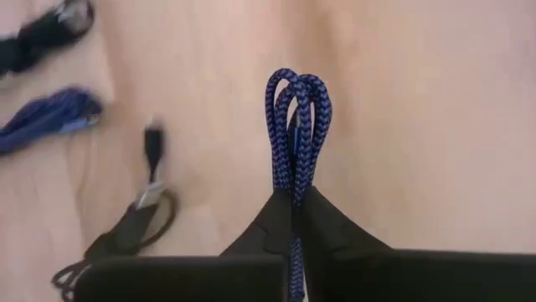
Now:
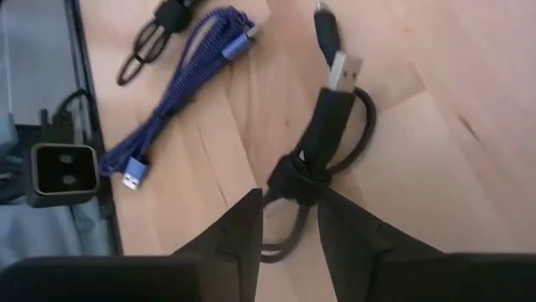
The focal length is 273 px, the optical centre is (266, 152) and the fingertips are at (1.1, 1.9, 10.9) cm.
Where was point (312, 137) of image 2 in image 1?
[122, 231]
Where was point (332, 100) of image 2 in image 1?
[137, 212]
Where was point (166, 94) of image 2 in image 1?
out of view
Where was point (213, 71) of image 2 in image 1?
[50, 133]
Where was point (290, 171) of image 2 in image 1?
[102, 250]
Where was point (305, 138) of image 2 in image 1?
[117, 228]
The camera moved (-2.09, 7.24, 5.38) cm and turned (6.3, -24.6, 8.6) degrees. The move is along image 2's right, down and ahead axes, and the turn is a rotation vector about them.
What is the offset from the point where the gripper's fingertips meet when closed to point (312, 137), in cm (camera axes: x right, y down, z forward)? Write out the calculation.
Match in image 1: (122, 231)
Lens distortion: small
Without the rotation = (122, 231) rotated by (-6.3, 24.6, -8.6) degrees = (262, 265)
Shift in y = 265 - 137 = 128 px
Pixels from centre = 265 - 152 = 113 px
Depth = (focal length · move down - pixels from centre · move ahead) / shift = (273 · 7.24 - 113 · 5.38) / 128 = (1976.52 - 607.94) / 128 = 1368.58 / 128 = 10.7 cm
Right of the camera = (x - centre x) · depth / focal length = (312 - 266) · 10.7 / 273 = 1.8 cm
Down from the camera = (y - centre y) · depth / focal length = (137 - 152) · 10.7 / 273 = -0.6 cm
Offset = (right, down, depth) - fingertips = (1.8, -0.6, 10.7) - (1.1, 1.9, 10.9) = (0.7, -2.5, -0.2) cm
Would the fingertips close on that exact spot? no
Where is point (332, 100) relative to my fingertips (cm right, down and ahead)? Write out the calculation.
Match in image 1: (137, 212)
Lens distortion: small
Without the rotation = (137, 212) rotated by (-6.3, 24.6, -8.6) degrees = (272, 247)
Shift in y = 247 - 100 = 147 px
Pixels from centre = 247 - 152 = 95 px
Depth = (focal length · move down - pixels from centre · move ahead) / shift = (273 · 7.24 - 95 · 5.38) / 147 = (1976.52 - 511.1) / 147 = 1465.42 / 147 = 10.0 cm
Right of the camera = (x - centre x) · depth / focal length = (332 - 266) · 10.0 / 273 = 2.4 cm
Down from the camera = (y - centre y) · depth / focal length = (100 - 152) · 10.0 / 273 = -1.9 cm
Offset = (right, down, depth) - fingertips = (2.4, -1.9, 10.0) - (1.1, 1.9, 10.9) = (1.3, -3.8, -0.9) cm
Would the fingertips close on that exact spot? no
